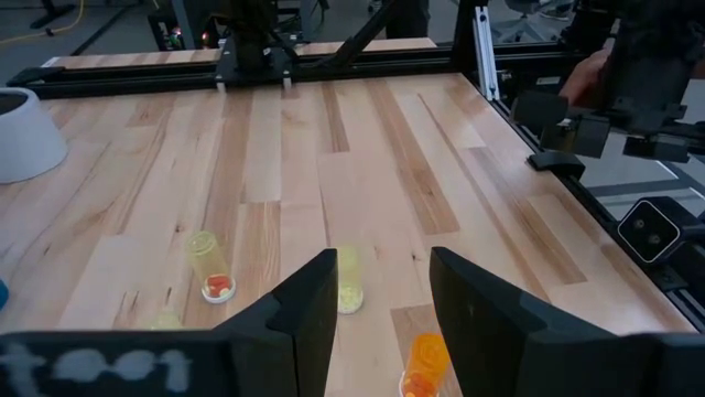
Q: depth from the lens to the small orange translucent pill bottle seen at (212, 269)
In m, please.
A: 0.274
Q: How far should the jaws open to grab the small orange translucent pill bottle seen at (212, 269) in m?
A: 0.023
